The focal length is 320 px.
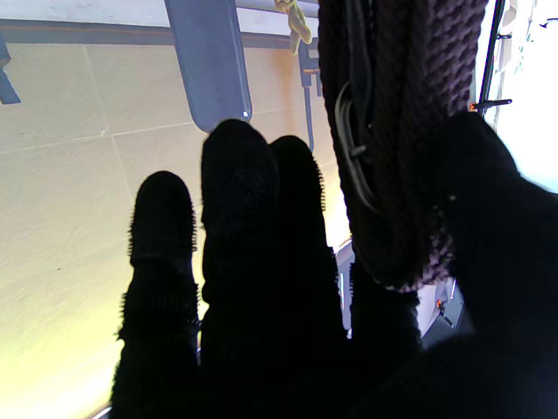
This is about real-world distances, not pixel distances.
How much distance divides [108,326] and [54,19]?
27.8 centimetres

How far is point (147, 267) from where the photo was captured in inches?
4.15

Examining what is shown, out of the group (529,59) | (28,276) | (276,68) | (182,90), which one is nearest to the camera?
(28,276)

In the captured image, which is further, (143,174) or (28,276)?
(143,174)

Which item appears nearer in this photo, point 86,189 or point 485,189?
point 485,189

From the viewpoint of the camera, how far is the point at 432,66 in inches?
3.34

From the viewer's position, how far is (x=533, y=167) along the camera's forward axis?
3.48 metres

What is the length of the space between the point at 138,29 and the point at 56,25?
6.7 centimetres

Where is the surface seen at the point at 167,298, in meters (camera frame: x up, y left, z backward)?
(-0.028, 0.035, -0.103)

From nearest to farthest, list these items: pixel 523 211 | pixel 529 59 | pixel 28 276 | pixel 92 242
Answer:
1. pixel 523 211
2. pixel 28 276
3. pixel 92 242
4. pixel 529 59

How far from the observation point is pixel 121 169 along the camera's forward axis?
31.5cm

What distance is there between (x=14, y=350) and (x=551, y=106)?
418.7 cm

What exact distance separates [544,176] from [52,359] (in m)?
4.62

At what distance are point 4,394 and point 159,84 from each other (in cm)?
30.8

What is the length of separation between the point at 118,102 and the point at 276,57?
8.58 inches

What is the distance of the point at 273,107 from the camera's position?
435 mm

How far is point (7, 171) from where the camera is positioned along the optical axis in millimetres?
260

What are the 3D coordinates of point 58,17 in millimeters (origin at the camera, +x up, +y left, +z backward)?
(158, 181, -268)

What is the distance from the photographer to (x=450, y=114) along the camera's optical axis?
0.09 m

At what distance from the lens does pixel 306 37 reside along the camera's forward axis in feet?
1.51

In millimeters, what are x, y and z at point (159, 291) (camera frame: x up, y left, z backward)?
(-26, 38, -103)

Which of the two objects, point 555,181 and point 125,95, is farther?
point 555,181

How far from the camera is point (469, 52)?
0.09 m
